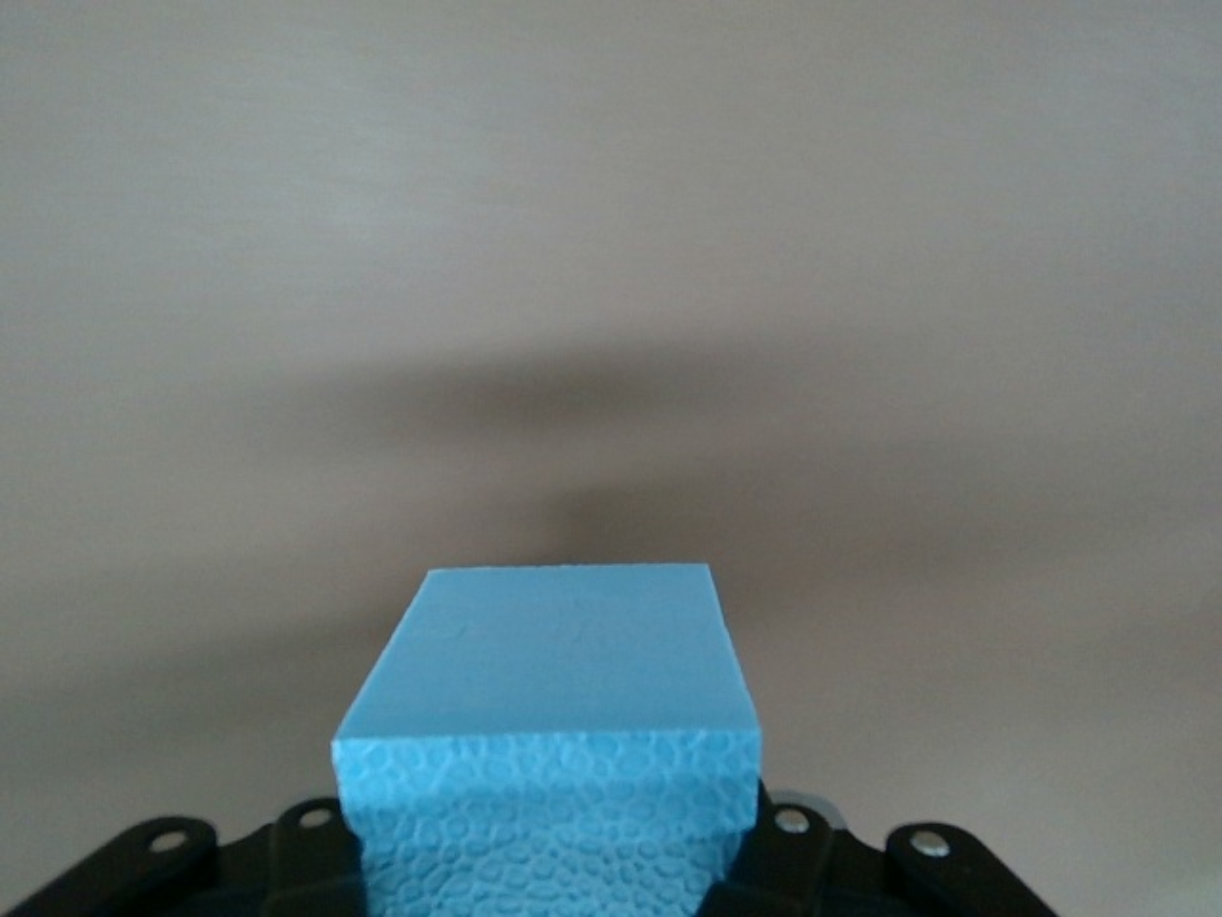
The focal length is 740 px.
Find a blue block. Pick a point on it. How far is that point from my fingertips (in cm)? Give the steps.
Where the fingertips would meet: at (570, 746), depth ≈ 16.4 cm
Blue block: at (545, 749), depth ≈ 10.1 cm
Ahead = object depth - fingertip depth = 10.1 - 16.4 = -6.3 cm
Right of the fingertips ≈ 0.1 cm
Down from the fingertips ≈ -2.4 cm
Straight-line distance = sqrt(ahead^2 + right^2 + down^2) = sqrt((-6.3)^2 + 0.1^2 + (-2.4)^2) = 6.7 cm
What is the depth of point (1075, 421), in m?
0.319
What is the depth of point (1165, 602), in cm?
35.6
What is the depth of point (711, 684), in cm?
11.3
